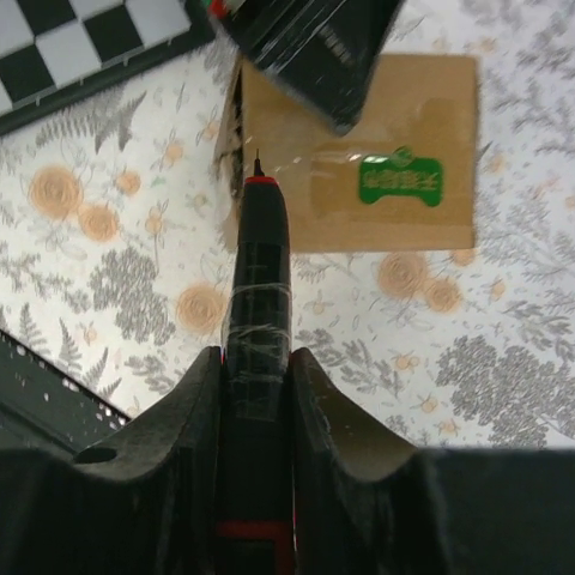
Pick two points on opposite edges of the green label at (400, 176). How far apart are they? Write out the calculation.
Real size ≈ 4.1 cm
Edge pixels: (359, 175), (442, 178)
Apparent size = √((442 - 359)² + (178 - 175)²) = 83 px
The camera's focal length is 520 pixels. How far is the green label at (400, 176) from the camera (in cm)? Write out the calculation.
Distance = focal length × real size / apparent size = 520 × 4.1 / 83 = 25.7 cm
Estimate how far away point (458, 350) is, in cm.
45.5
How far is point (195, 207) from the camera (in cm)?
41.9
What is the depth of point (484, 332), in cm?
45.6
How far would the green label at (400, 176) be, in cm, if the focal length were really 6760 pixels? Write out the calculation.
Distance = focal length × real size / apparent size = 6760 × 4.1 / 83 = 333.9 cm
